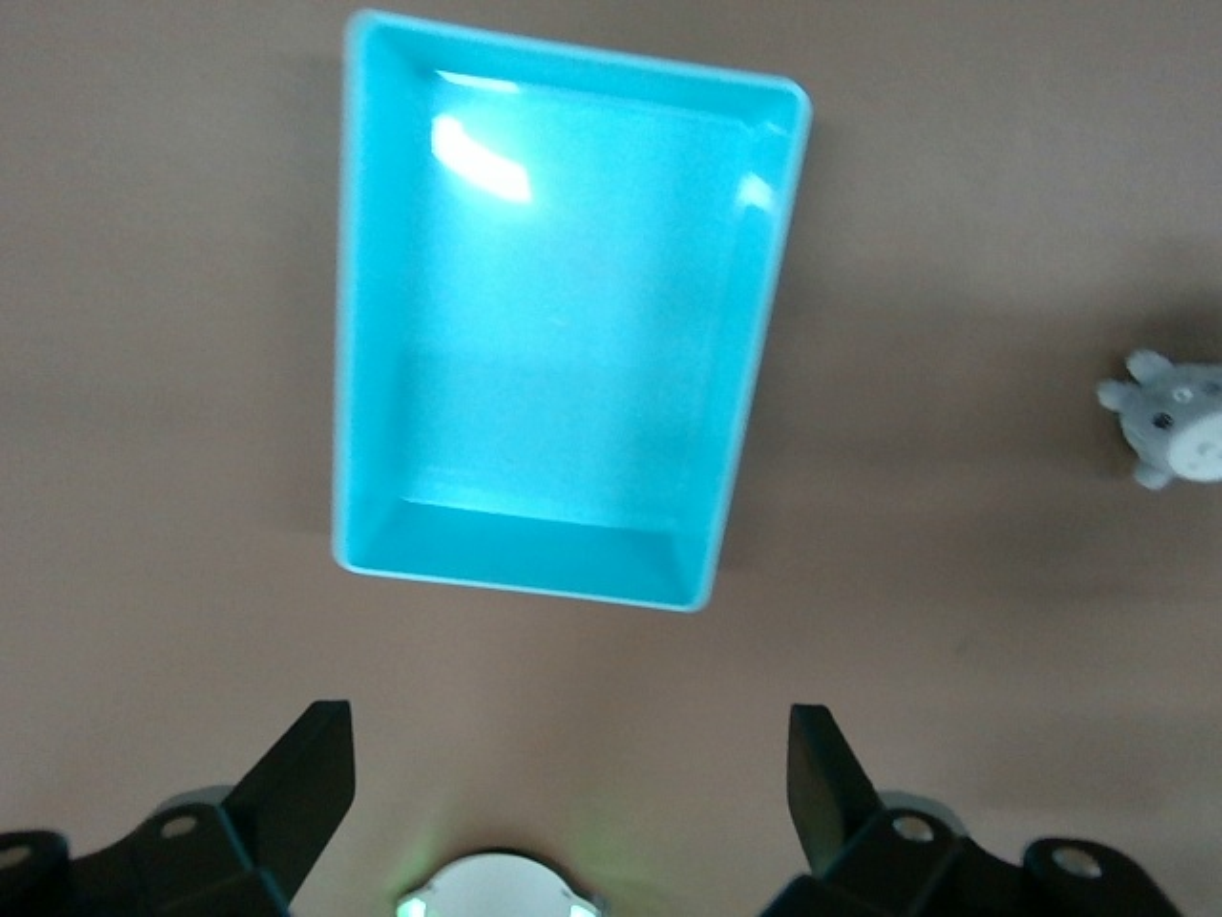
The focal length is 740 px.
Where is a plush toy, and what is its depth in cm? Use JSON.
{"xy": [1169, 409], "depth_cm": 51.6}
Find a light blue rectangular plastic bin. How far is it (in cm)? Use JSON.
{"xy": [566, 220], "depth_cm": 50.4}
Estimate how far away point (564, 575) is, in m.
0.508
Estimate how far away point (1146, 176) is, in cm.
50.7
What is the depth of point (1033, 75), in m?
0.483
